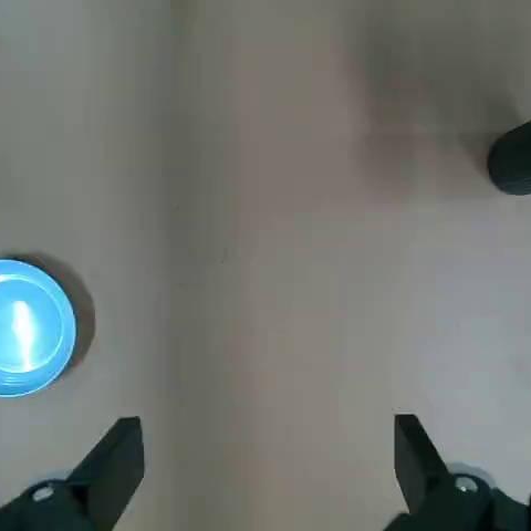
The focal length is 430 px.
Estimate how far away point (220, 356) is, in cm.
64.3
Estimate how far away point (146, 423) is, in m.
0.646
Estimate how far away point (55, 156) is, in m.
0.619
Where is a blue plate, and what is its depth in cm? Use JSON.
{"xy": [8, 320], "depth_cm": 63.1}
